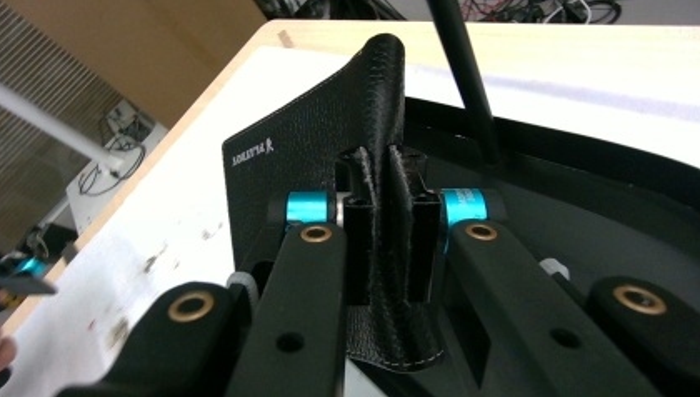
- Pick the farther one: pixel (374, 339) or pixel (312, 140).
- The more distant is pixel (312, 140).
- Is pixel (129, 35) nearer than 200 centimeters to the camera or not? Answer yes or no.
- Yes
- Using depth, how far is pixel (540, 267) from pixel (185, 249)?
- About 32.6 centimeters, straight-line.
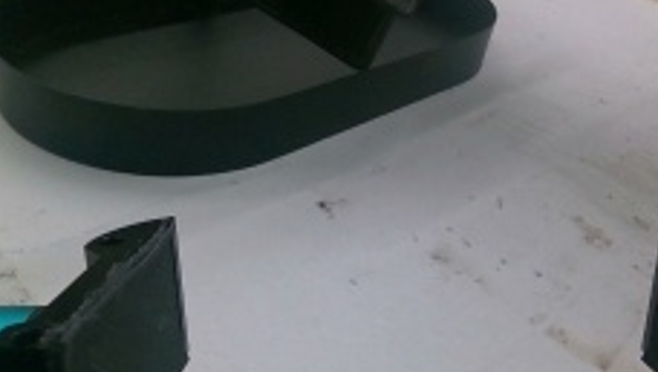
- Pick the farther one: pixel (18, 136) or pixel (494, 307).
- The more distant is pixel (18, 136).
- Is pixel (567, 315) nearer than 10 centimeters to the camera or not? Answer yes or no.
- No
- Using depth, how far is pixel (546, 232) from pixel (494, 307)?
- About 6.5 centimeters, straight-line.
